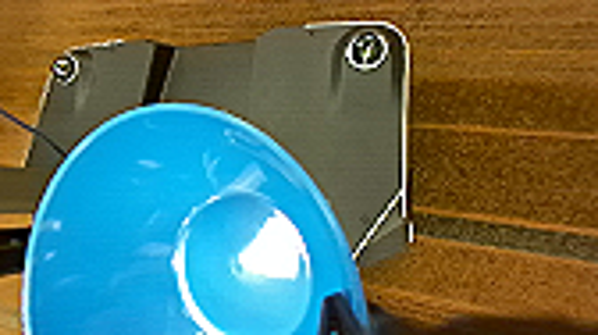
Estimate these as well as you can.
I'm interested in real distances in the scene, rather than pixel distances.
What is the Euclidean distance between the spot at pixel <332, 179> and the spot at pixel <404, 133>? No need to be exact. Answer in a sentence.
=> From the spot at pixel <332, 179> to the spot at pixel <404, 133> it is 11 cm.
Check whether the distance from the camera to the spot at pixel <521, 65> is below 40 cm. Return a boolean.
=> false
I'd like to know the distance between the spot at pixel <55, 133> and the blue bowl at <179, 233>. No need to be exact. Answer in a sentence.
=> A string stretched from the spot at pixel <55, 133> to the blue bowl at <179, 233> would measure 52 cm.
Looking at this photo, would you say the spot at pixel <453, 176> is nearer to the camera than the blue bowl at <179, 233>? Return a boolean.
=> false
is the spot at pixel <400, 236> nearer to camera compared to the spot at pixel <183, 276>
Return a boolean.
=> false
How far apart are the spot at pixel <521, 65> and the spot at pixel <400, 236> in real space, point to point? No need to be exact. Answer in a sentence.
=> The estimated distance from the spot at pixel <400, 236> to the spot at pixel <521, 65> is 48 cm.
